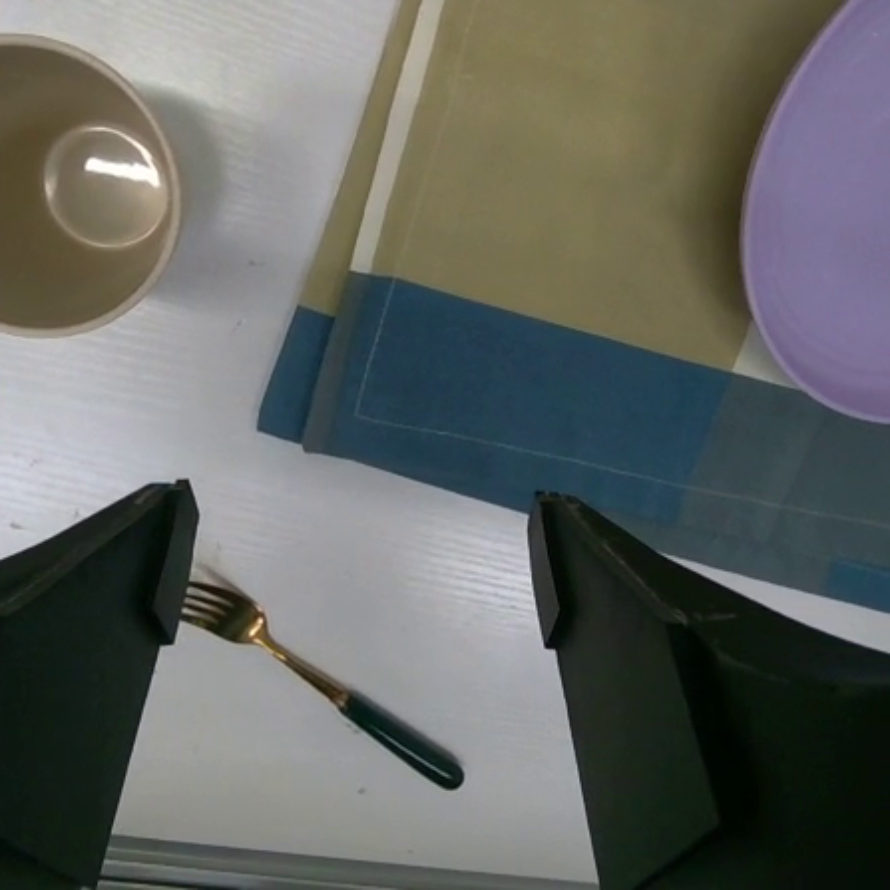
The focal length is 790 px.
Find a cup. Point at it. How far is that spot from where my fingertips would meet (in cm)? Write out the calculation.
Where the fingertips would meet: pixel (356, 507), depth ≈ 14.9 cm
Cup: pixel (26, 182), depth ≈ 29.3 cm
Ahead = object depth - fingertip depth = 29.3 - 14.9 = 14.4 cm
Right of the fingertips ≈ -13.0 cm
Down from the fingertips ≈ -10.6 cm
Total distance = √(ahead² + right² + down²) = √(14.4² + (-13.0)² + (-10.6)²) = 22.1 cm
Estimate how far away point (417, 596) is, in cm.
37.7
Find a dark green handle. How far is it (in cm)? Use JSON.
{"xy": [359, 709], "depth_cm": 38.6}
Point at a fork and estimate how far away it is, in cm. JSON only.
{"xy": [218, 610], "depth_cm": 36.1}
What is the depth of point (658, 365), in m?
0.357
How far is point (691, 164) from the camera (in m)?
0.331
